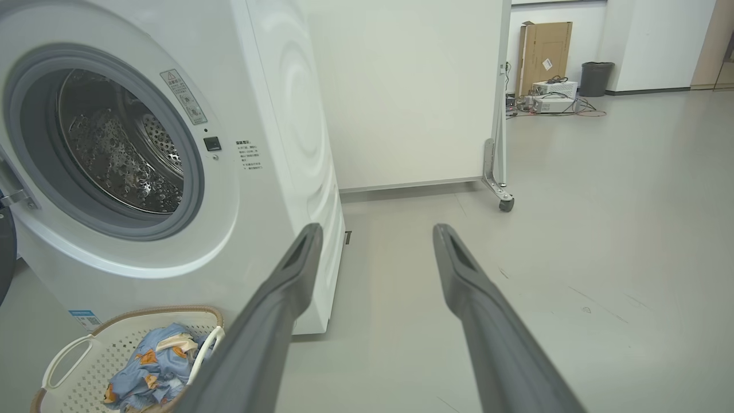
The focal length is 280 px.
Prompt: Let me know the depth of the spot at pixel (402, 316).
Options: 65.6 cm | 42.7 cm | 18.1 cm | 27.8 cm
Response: 65.6 cm

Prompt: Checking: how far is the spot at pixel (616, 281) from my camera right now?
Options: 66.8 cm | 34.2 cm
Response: 66.8 cm

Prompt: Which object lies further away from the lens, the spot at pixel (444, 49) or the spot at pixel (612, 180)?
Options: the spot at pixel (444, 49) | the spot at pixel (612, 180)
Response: the spot at pixel (612, 180)

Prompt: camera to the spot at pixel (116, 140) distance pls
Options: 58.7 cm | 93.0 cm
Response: 58.7 cm

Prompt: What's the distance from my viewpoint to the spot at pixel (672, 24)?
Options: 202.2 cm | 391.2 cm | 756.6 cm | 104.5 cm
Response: 202.2 cm

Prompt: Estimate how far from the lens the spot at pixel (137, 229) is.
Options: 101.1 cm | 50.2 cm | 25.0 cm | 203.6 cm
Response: 50.2 cm

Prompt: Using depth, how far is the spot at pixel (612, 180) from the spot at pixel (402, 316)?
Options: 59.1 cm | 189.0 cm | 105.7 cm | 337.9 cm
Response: 105.7 cm

